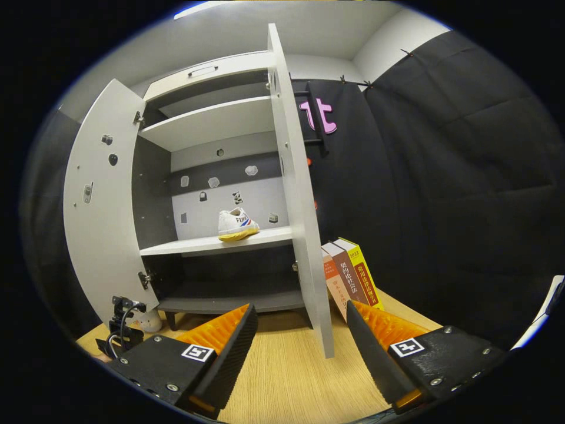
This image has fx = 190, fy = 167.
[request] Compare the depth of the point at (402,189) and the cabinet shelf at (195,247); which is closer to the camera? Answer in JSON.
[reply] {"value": "cabinet shelf at (195,247)"}
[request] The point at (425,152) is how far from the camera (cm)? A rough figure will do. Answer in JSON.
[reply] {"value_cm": 67}
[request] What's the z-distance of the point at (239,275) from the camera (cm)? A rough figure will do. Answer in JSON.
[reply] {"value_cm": 70}
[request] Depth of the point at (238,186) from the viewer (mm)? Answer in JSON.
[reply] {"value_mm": 731}
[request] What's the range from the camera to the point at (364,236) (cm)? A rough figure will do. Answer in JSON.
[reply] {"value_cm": 88}
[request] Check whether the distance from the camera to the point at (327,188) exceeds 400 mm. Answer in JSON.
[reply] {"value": true}
